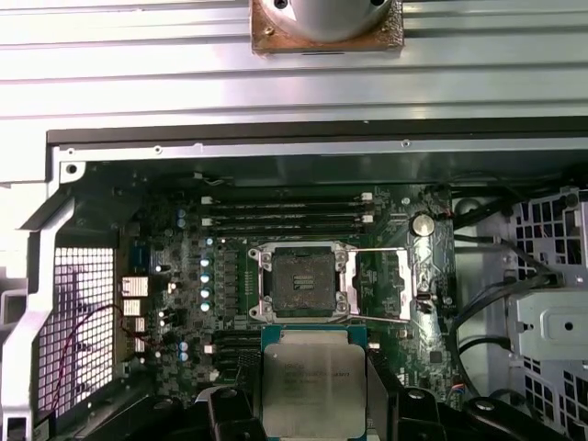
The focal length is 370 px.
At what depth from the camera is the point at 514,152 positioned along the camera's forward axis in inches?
8.20

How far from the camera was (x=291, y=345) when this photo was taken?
15.8 cm

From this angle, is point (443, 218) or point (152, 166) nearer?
point (152, 166)

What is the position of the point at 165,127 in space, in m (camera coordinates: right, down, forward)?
(-0.071, -0.054, 0.203)

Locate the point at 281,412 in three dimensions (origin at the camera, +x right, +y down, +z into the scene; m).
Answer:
(-0.004, 0.080, 0.153)

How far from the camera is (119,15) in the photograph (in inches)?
14.78

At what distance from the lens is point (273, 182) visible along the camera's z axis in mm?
338

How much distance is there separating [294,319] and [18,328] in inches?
8.21

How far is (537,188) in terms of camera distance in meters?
0.32

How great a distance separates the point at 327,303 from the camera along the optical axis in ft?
1.11

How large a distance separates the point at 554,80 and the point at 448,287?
0.23 m

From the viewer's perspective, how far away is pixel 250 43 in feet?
1.23

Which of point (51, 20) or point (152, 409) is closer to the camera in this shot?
point (152, 409)

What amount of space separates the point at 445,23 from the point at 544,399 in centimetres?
37.1

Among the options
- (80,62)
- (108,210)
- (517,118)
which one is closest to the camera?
(517,118)

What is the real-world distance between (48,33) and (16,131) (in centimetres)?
24.1

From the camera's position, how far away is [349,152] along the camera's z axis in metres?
0.20
